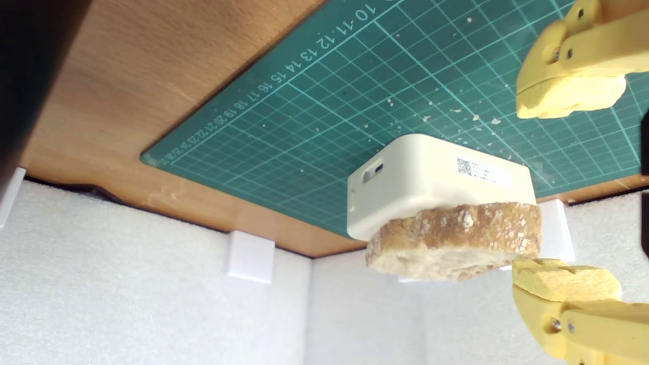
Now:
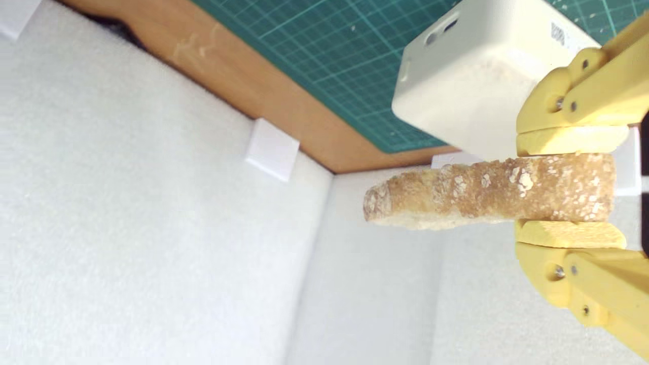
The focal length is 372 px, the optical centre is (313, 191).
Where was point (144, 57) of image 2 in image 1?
[120, 209]
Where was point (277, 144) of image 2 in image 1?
[254, 249]
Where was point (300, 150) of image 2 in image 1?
[277, 247]
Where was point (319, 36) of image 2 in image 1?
[274, 178]
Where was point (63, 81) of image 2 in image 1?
[50, 254]
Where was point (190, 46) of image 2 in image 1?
[162, 194]
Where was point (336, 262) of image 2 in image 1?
[331, 349]
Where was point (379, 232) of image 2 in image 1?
[364, 314]
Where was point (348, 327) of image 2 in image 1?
out of view
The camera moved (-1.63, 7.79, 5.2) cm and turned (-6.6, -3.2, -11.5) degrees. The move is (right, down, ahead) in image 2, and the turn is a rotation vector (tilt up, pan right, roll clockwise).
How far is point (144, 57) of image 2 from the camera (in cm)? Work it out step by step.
Match in image 1: (120, 209)
Lens distortion: small
Corrected for the turn = (120, 209) rotated by (6.6, 3.2, 11.5) degrees = (149, 130)
Parallax in y = 130 − 57 = 73 px
Pixels from centre = 130 − 191 = -61 px
Depth = (focal length × move down − pixels from centre × move ahead) / parallax = (372 × 7.79 − (-61) × 5.2) / 73 = (2897.88 − (-317.2)) / 73 = 3215.08 / 73 = 44.0 cm
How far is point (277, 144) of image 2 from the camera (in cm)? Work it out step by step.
Match in image 1: (254, 249)
Lens distortion: small
Corrected for the turn = (254, 249) rotated by (6.6, 3.2, 11.5) degrees = (270, 195)
Parallax in y = 195 − 144 = 51 px
Pixels from centre = 195 − 191 = 4 px
Depth = (focal length × move down − pixels from centre × move ahead) / parallax = (372 × 7.79 − 4 × 5.2) / 51 = (2897.88 − 20.8) / 51 = 2877.08 / 51 = 56.4 cm
